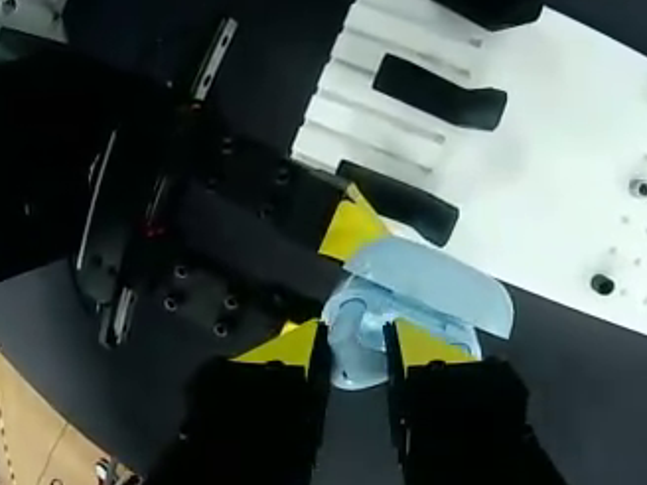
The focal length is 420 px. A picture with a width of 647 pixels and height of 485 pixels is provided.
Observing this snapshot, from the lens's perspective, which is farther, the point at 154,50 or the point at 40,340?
the point at 40,340

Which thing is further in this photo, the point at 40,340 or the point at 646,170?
the point at 40,340

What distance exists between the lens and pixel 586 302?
21.0 centimetres

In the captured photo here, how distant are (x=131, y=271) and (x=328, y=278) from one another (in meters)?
0.137

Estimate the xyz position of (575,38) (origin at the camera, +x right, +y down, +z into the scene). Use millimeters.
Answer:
(143, -113, 185)

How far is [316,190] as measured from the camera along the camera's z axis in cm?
12.2

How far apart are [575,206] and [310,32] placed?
0.188 metres

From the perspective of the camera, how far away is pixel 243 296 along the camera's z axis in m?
0.138

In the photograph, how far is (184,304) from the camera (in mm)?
142

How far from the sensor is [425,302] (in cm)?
10.2

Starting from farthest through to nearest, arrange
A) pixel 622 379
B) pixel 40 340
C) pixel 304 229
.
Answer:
pixel 40 340 → pixel 622 379 → pixel 304 229

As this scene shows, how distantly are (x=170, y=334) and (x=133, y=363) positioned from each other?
0.191 feet

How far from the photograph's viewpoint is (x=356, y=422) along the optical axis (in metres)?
0.268

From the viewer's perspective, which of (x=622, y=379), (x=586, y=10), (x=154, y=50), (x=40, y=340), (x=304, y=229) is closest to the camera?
(x=304, y=229)

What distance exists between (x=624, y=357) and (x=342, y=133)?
9.13 inches

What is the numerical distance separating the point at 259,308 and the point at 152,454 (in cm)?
30.0

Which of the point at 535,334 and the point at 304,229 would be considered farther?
the point at 535,334

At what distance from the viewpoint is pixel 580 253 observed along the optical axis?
0.206 metres

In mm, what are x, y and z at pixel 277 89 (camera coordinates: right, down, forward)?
(-30, -92, 242)

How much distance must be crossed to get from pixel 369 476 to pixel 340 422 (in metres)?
0.053

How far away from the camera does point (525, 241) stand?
0.214 m

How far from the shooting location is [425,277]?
10.3cm

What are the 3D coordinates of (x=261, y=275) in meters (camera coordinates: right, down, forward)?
(-0.040, 0.021, 0.265)
